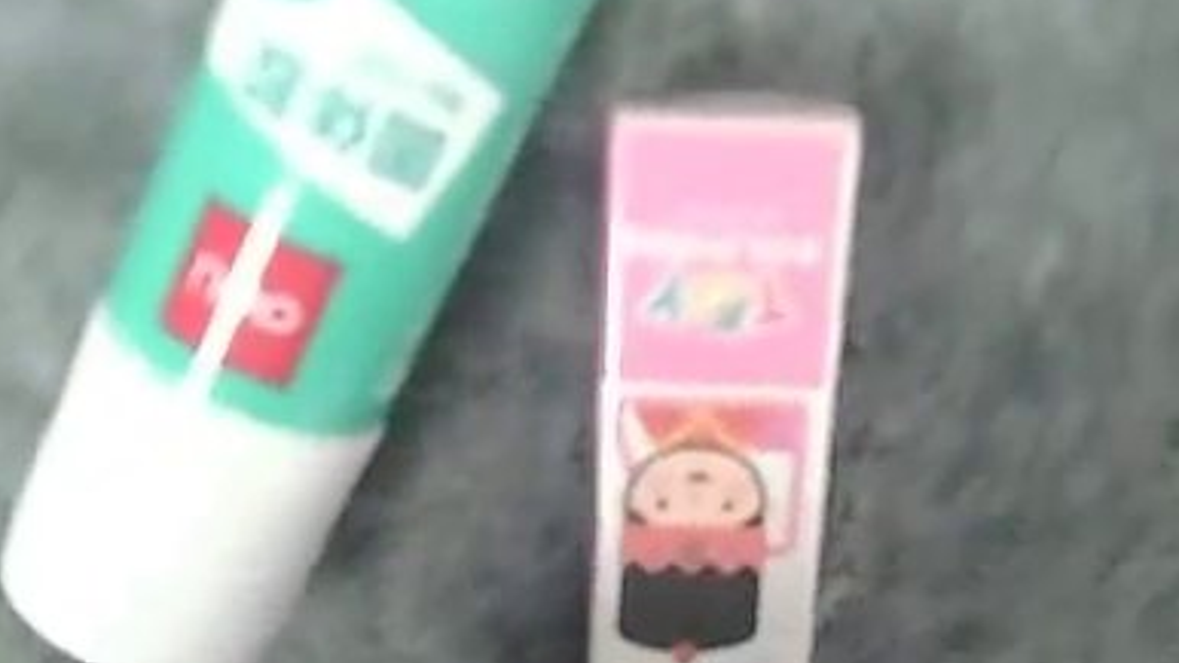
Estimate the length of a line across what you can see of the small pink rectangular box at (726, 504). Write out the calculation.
Real size ≈ 1.6 cm
Opposite edges: (598, 499), (824, 508)
Size in the image = √((824 - 598)² + (508 - 499)²) = 226 px
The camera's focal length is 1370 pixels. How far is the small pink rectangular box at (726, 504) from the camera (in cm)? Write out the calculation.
Distance from the camera = focal length × real size / size in the image = 1370 × 1.6 / 226 = 9.7 cm
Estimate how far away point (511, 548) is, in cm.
11.3
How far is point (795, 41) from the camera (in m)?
0.10
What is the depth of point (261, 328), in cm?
8.7
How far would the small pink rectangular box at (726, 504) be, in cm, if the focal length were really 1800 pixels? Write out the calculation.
Distance from the camera = focal length × real size / size in the image = 1800 × 1.6 / 226 = 12.7 cm
